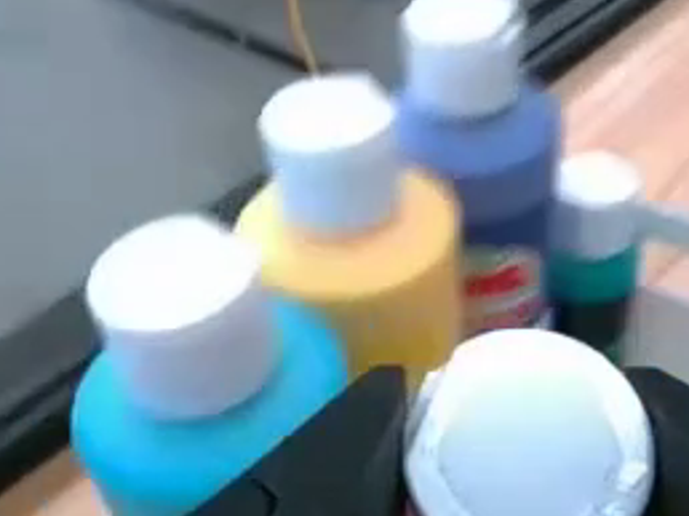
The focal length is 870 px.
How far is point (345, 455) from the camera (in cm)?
8.0
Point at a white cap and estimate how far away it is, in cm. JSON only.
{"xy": [180, 306], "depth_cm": 13.0}
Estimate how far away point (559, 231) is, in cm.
25.8
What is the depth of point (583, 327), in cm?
27.6
